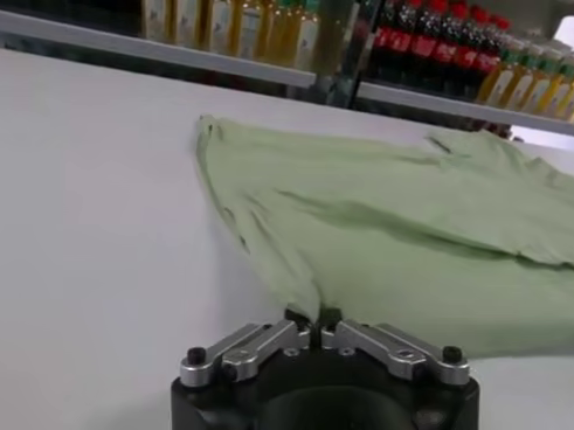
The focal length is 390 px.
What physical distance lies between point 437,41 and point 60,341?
3.749 feet

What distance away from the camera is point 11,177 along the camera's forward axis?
0.273 meters

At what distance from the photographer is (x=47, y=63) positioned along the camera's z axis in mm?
451

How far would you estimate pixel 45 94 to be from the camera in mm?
387

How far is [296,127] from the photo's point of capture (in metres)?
0.478

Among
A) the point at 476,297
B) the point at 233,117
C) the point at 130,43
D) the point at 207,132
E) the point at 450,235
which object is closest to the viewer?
the point at 476,297

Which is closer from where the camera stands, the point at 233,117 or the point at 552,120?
the point at 233,117

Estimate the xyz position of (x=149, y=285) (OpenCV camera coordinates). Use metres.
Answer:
(-0.081, 0.041, 0.225)

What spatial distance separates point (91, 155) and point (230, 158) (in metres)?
0.120

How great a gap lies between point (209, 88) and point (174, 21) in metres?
0.489

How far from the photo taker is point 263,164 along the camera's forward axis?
1.247 feet

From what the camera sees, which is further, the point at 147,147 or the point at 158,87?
the point at 158,87

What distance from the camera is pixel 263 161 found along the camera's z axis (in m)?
0.385

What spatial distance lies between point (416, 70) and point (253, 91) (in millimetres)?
474

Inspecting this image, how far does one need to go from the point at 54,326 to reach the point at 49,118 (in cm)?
23.7

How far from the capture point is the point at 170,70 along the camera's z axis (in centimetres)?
108.8

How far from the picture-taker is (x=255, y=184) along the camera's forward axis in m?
0.344

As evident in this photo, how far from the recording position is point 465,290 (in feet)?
0.939

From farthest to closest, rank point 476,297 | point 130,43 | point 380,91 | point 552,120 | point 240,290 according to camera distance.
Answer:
point 552,120, point 380,91, point 130,43, point 476,297, point 240,290

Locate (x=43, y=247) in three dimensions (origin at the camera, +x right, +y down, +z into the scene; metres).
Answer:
(-0.145, 0.019, 0.229)

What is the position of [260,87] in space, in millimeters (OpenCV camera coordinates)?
(-80, -381, 1155)

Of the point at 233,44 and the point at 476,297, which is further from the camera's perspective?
the point at 233,44

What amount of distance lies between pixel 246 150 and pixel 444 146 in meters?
0.315
